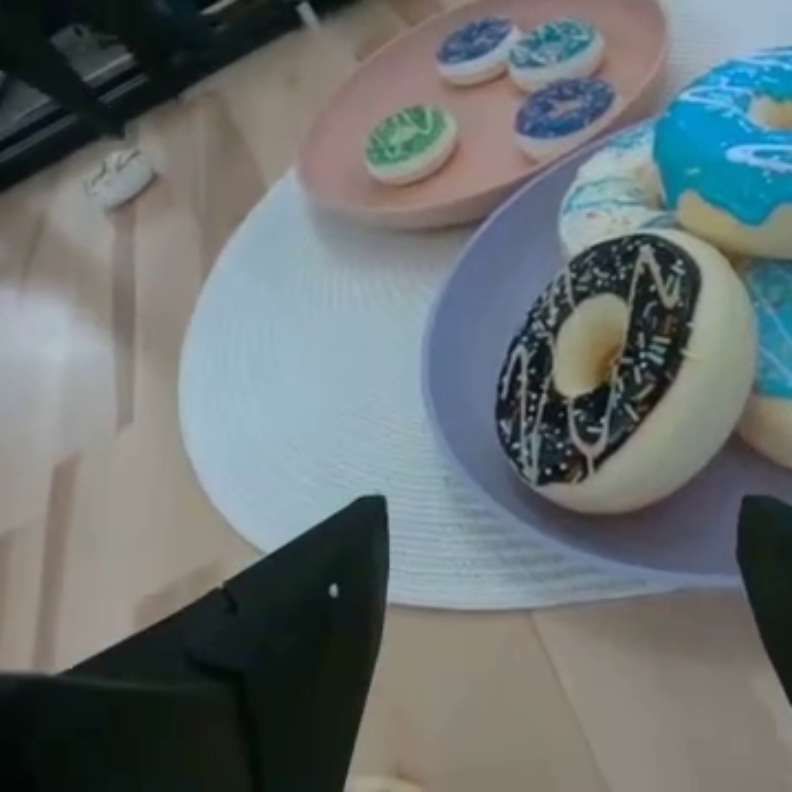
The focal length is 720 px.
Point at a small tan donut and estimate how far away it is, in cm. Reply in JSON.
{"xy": [128, 177], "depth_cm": 47.0}
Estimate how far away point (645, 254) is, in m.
0.188
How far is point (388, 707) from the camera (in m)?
0.199
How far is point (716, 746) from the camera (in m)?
0.166
